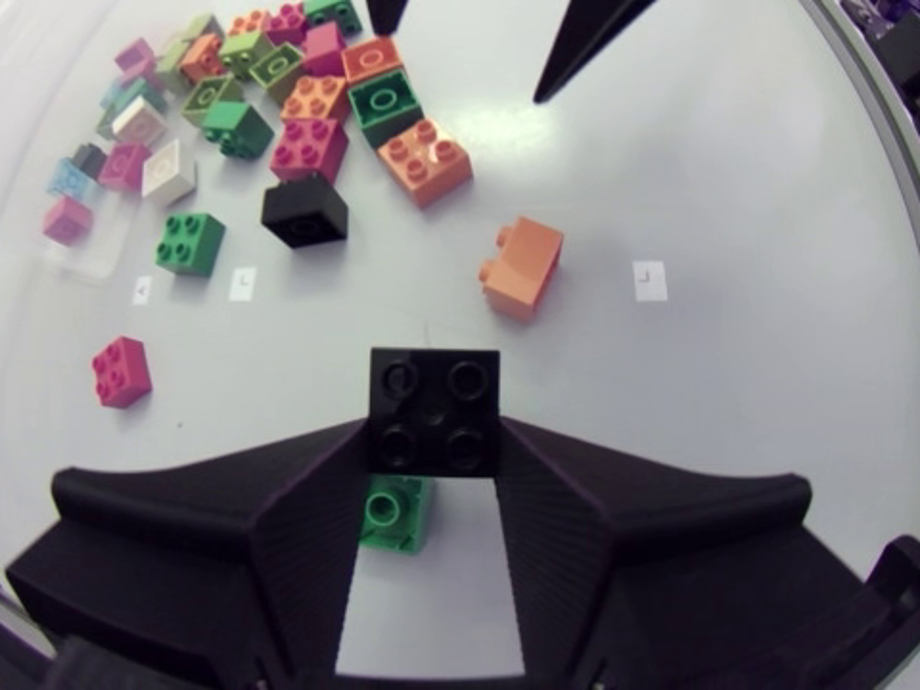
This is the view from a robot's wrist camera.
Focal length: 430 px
Operator: Would the green brick at pixel (393, 516) have a bigger row number than the black brick at pixel (434, 391) in an image array where row 0 is the top?
Robot: yes
Operator: After a quarter turn clockwise of the image, which of the black brick at pixel (434, 391) or the green brick at pixel (393, 516) lies closer to the left edge?
Robot: the green brick
